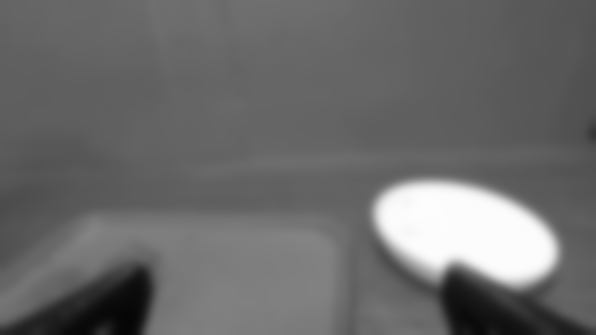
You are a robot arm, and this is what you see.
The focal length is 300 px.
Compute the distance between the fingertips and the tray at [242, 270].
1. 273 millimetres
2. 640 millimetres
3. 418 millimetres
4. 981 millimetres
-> 1
